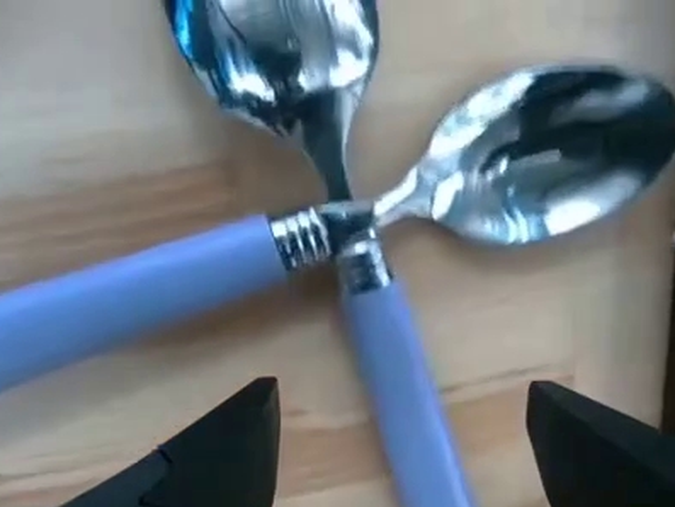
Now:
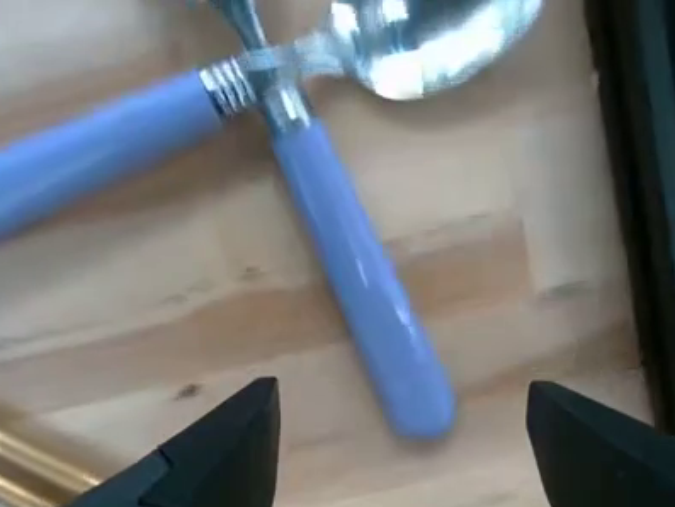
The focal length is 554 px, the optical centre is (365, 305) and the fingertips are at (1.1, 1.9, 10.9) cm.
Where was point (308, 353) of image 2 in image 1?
[343, 488]
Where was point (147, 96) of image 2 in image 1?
[204, 242]
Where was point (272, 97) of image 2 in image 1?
[349, 248]
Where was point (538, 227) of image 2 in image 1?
[588, 377]
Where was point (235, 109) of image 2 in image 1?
[304, 258]
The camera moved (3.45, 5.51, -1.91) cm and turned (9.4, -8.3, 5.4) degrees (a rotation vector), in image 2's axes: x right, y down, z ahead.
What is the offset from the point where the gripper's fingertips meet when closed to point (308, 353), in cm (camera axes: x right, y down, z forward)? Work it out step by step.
Match in image 1: (343, 488)
Lens distortion: small
Without the rotation = (343, 488) rotated by (-9.4, 8.3, -5.4) degrees = (448, 595)
Disparity in y = 595 - 353 = 242 px
Pixels from centre = 595 - 305 = 290 px
Depth = (focal length × move down - pixels from centre × move ahead) / disparity = (554 × 5.51 - 290 × (-1.91)) / 242 = (3052.54 - (-553.9)) / 242 = 3606.44 / 242 = 14.9 cm
Right of the camera = (x - centre x) × depth / focal length = (308 - 365) × 14.9 / 554 = -1.5 cm
Down from the camera = (y - centre y) × depth / focal length = (353 - 305) × 14.9 / 554 = 1.3 cm
Offset = (right, down, depth) - fingertips = (-1.5, 1.3, 14.9) - (1.1, 1.9, 10.9) = (-2.6, -0.6, 4.0) cm
Between the fingers? no
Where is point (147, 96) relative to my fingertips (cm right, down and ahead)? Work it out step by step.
Match in image 1: (204, 242)
Lens distortion: small
Without the rotation = (204, 242) rotated by (-9.4, 8.3, -5.4) degrees = (288, 345)
Disparity in y = 345 - 96 = 249 px
Pixels from centre = 345 - 305 = 40 px
Depth = (focal length × move down - pixels from centre × move ahead) / disparity = (554 × 5.51 - 40 × (-1.91)) / 249 = (3052.54 - (-76.4)) / 249 = 3128.94 / 249 = 12.6 cm
Right of the camera = (x - centre x) × depth / focal length = (147 - 365) × 12.6 / 554 = -5.0 cm
Down from the camera = (y - centre y) × depth / focal length = (96 - 305) × 12.6 / 554 = -4.8 cm
Offset = (right, down, depth) - fingertips = (-5.0, -4.8, 12.6) - (1.1, 1.9, 10.9) = (-6.1, -6.7, 1.7) cm
Between the fingers? no
